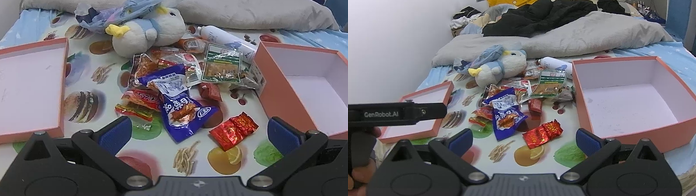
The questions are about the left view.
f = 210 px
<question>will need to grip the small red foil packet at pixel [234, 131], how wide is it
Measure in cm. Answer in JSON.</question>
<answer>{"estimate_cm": 5.6}</answer>
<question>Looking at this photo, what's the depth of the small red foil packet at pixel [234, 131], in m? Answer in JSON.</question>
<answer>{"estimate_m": 0.435}</answer>
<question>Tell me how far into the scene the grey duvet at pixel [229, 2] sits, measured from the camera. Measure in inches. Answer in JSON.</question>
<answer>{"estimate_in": 31.5}</answer>
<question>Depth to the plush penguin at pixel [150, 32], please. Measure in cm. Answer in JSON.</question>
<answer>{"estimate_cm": 52.0}</answer>
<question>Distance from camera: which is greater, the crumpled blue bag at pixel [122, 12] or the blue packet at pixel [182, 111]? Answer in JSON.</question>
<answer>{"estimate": "crumpled blue bag"}</answer>
